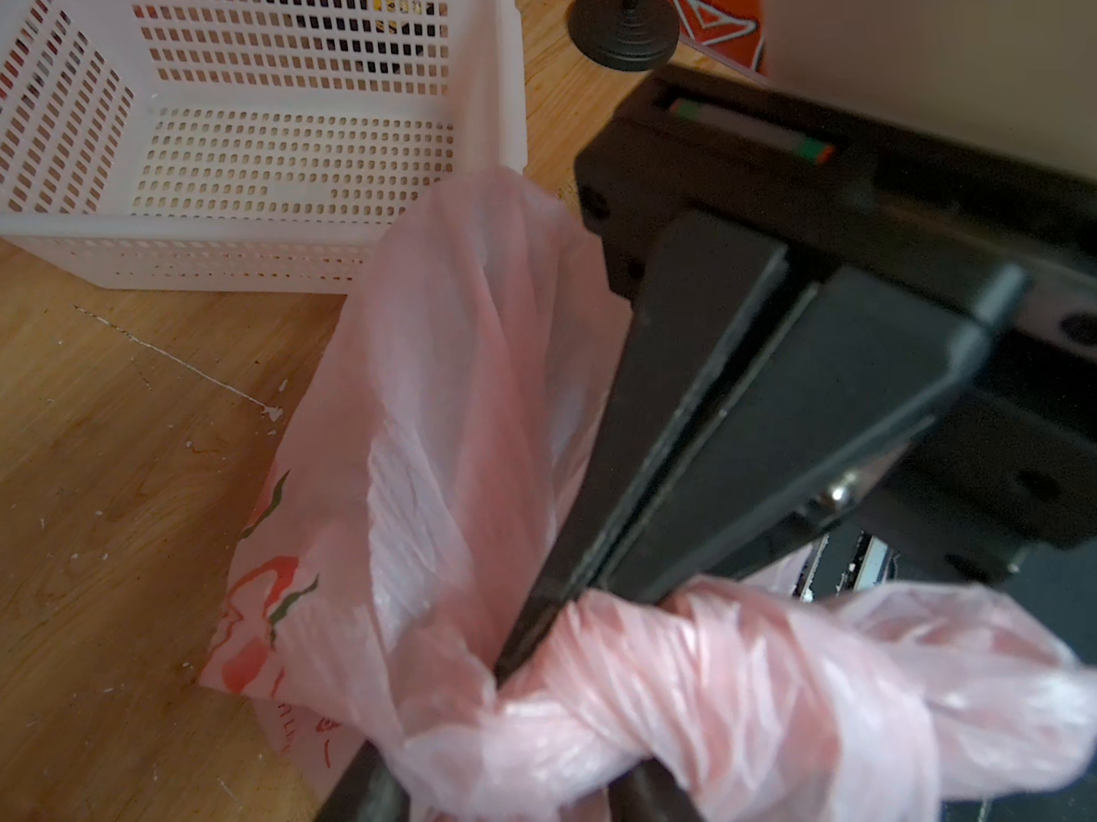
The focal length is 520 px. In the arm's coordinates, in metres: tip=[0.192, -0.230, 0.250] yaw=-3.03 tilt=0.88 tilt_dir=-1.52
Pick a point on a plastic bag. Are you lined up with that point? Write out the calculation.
Plastic bag: pixel (828, 715)
Where the gripper would land, going straight down: (507, 732)
Offset right in the image ≈ 0.044 m
Offset up in the image ≈ 0.004 m
Image right, in the arm's axes = (cos(yaw), sin(yaw)) = (cos(-3.03), sin(-3.03)) = (-0.994, -0.111)
Image up, in the arm's axes = (-sin(yaw), cos(yaw)) = (0.111, -0.994)
Move = offset right * image right + offset up * image up = 0.044 * (-0.994, -0.111) + 0.004 * (0.111, -0.994) = (-0.043, -0.009) m
Goal = tip + move = (0.192, -0.230) + (-0.043, -0.009) = (0.149, -0.239) m
Distance to move = sqrt((-0.043)^2 + (-0.009)^2) = 0.044 m
Lined up (within 0.02 m)? 0.044 >= 0.02, so no
